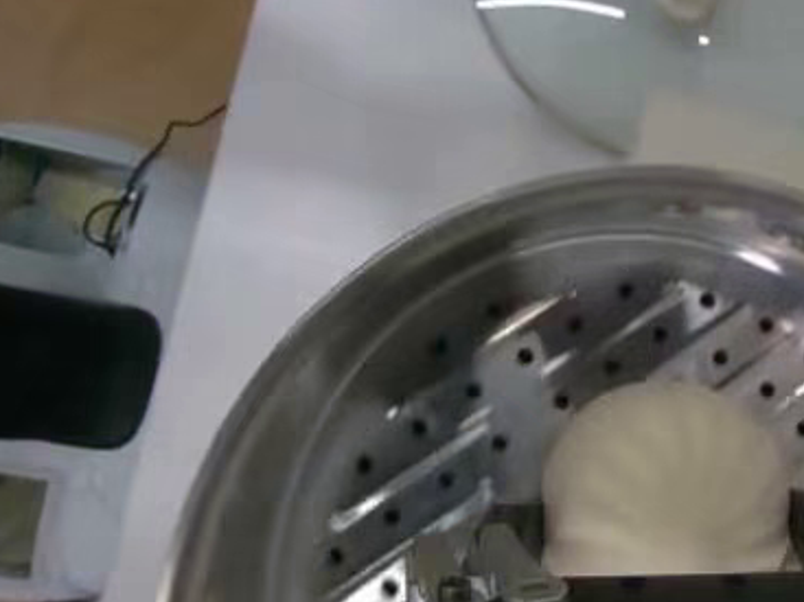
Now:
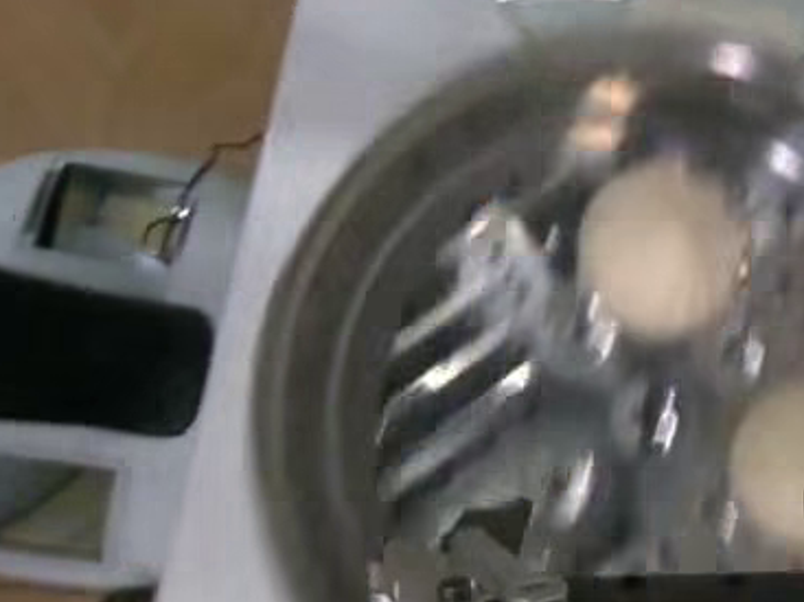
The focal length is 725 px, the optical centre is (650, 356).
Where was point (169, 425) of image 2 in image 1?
[107, 438]
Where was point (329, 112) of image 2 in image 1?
[286, 152]
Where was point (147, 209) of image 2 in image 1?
[91, 189]
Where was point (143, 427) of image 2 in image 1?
[77, 439]
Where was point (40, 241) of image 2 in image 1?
out of view
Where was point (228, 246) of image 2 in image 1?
[179, 241]
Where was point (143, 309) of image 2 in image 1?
[80, 311]
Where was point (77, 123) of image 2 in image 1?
[13, 85]
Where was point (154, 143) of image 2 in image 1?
[101, 113]
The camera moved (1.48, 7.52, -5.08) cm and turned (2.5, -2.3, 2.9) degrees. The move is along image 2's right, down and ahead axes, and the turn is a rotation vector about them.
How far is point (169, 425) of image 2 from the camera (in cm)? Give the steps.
Match in image 1: (107, 438)
Lens distortion: too large to triangulate
Depth by eye ≈ 91.4 cm
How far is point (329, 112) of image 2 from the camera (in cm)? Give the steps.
Match in image 1: (286, 152)
Lens distortion: small
Without the rotation = (286, 152) rotated by (-2.5, 2.3, -2.9) degrees = (317, 207)
Disparity in y = 207 − 112 = 95 px
Pixels from centre = 207 − 356 = -149 px
Depth = (focal length × move down − pixels from centre × move ahead) ÷ disparity = (725 × 7.52 − (-149) × (-5.08)) ÷ 95 = (5452 − 756.92) ÷ 95 = 4695.08 ÷ 95 = 49.4 cm
